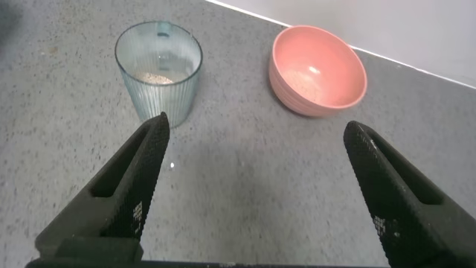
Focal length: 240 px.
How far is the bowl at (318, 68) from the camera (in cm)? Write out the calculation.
Actual size: about 14.6 cm
Opposite edges: (268, 71), (365, 71)
Size in pixels = 365 - 268 = 97 px
Distance from the camera = focal length * actual size / size in pixels = 240 * 14.6 / 97 = 36.1 cm
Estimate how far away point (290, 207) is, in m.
0.315
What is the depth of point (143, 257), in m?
0.253
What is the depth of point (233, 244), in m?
0.279
